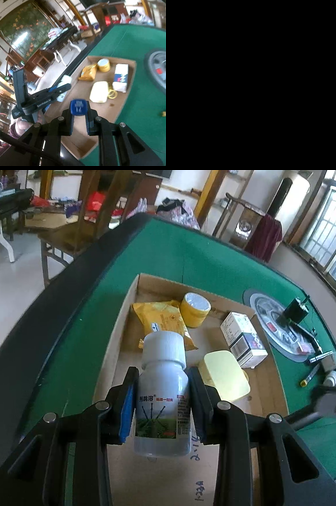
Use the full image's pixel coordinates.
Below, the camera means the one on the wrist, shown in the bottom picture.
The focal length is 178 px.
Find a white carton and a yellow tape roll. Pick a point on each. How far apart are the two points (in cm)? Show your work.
White carton: pixel (242, 339), depth: about 20.2 cm
Yellow tape roll: pixel (195, 310), depth: about 21.0 cm
Gap across the image: about 6.8 cm
Depth gap = 21.0 - 20.2 = 0.8 cm
Distance = sqrt(gap across the image^2 + depth gap^2) = sqrt(6.8^2 + 0.8^2) = 6.8 cm
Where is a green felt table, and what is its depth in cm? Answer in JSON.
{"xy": [189, 255], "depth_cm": 39.8}
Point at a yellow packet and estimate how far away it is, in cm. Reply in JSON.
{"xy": [163, 320], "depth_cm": 18.5}
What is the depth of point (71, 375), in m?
0.15
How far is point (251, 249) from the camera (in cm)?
111.6
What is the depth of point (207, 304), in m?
0.22
